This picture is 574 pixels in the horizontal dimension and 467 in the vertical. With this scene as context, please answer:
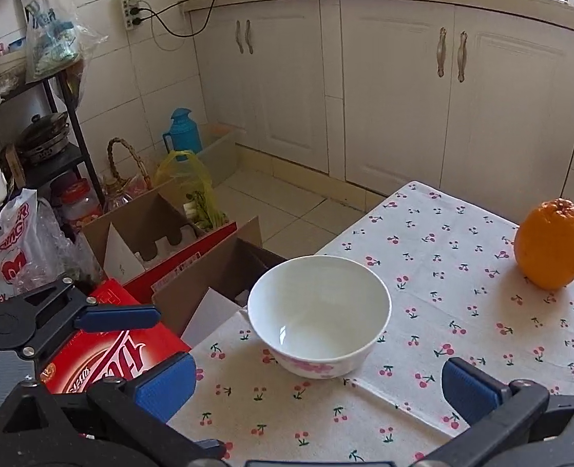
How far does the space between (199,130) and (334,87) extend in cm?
82.1

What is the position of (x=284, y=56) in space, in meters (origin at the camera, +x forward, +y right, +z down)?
(1.316, -0.019, -0.656)

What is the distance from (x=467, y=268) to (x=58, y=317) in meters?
0.373

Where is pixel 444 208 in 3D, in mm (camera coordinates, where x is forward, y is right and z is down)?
(455, 197, -34)

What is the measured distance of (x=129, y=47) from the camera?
142.5cm

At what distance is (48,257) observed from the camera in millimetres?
982

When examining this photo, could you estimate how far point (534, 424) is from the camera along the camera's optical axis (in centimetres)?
6.9

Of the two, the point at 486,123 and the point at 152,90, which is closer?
the point at 486,123

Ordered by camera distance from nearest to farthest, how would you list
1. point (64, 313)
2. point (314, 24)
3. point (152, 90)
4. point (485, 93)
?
point (64, 313) < point (485, 93) < point (314, 24) < point (152, 90)

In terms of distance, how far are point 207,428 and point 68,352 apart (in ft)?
1.247

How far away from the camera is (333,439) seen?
0.249 m

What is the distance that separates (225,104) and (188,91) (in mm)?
205

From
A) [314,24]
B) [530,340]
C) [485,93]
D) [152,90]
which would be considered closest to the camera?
[530,340]

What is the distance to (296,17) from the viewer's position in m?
1.178

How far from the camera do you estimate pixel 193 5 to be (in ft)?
4.742

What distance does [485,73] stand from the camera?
843 mm

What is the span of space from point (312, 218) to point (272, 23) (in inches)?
29.96

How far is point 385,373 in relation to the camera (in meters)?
0.287

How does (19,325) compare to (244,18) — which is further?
(244,18)

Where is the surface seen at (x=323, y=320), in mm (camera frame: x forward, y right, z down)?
(338, 32, 78)

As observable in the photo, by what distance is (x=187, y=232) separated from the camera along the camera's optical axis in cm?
110.1

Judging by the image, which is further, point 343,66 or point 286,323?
point 343,66

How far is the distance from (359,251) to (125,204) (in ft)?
2.525
